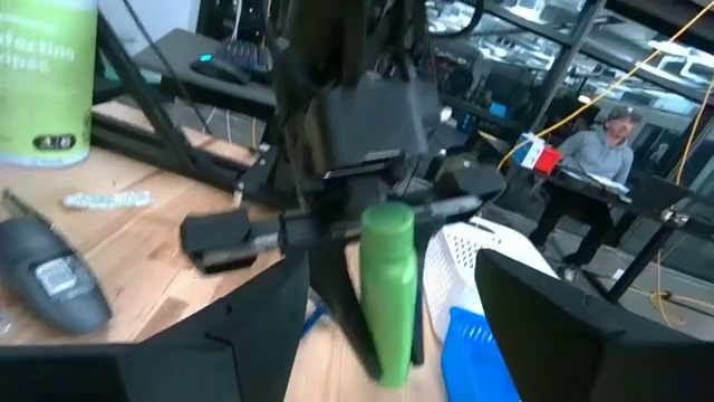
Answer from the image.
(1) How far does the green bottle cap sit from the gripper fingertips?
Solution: 0.045 m
